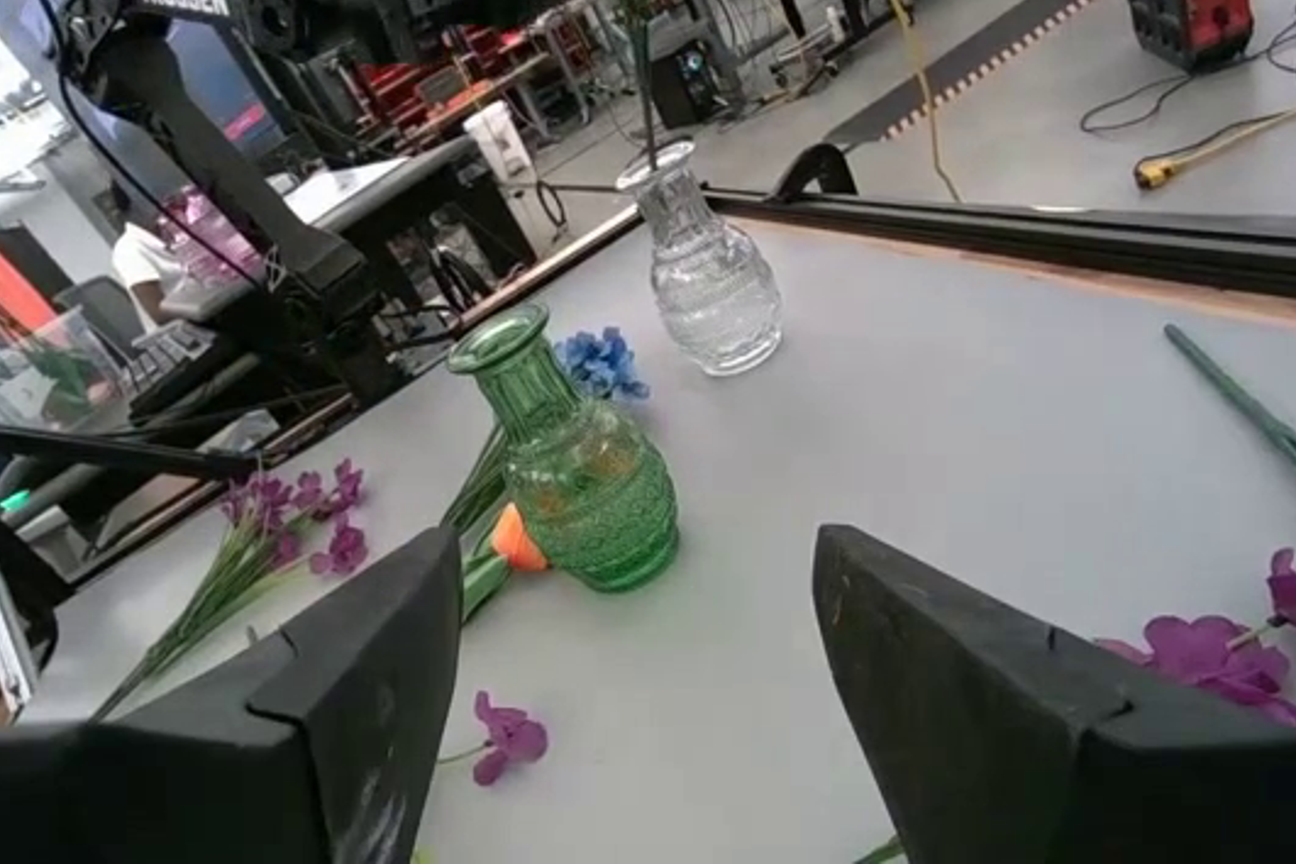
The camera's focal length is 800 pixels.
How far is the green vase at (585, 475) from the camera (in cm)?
36.3
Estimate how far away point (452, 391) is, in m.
0.699
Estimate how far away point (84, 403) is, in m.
1.235
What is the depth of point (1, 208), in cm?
370.6
